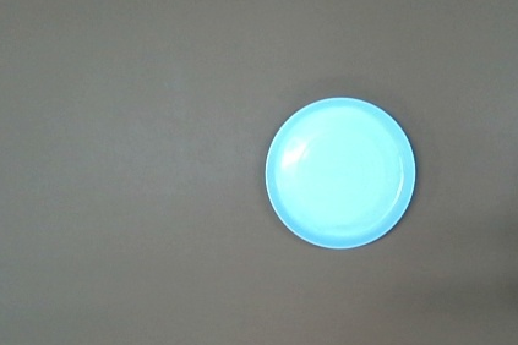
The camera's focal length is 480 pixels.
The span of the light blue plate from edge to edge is 184 millimeters.
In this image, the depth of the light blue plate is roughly 597 millimeters.
